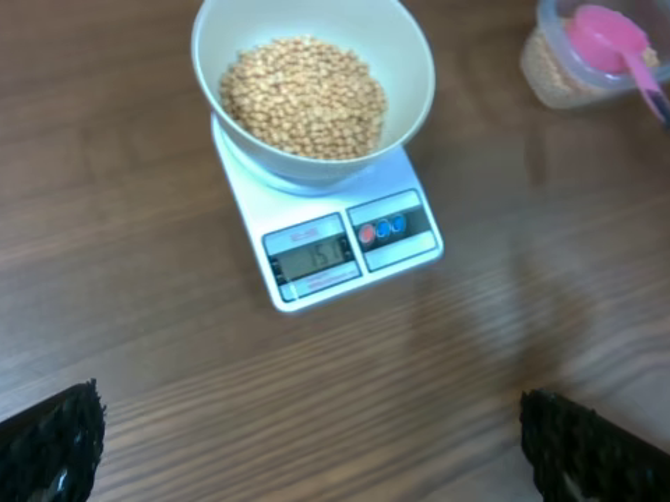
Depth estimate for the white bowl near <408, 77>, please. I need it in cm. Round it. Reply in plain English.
Looking through the camera, the white bowl near <408, 77> is about 35 centimetres away.
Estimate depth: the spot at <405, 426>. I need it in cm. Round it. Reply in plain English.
The distance from the camera to the spot at <405, 426> is 35 centimetres.
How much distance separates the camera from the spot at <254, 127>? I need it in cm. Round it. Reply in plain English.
The spot at <254, 127> lies at roughly 33 centimetres from the camera.
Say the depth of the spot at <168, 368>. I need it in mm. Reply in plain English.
Along the camera's viewing axis, the spot at <168, 368> is 326 millimetres out.
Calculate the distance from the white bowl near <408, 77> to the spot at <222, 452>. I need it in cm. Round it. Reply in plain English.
In the real scene, the white bowl near <408, 77> and the spot at <222, 452> are separated by 31 centimetres, point to point.
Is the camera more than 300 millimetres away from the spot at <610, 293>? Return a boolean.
true
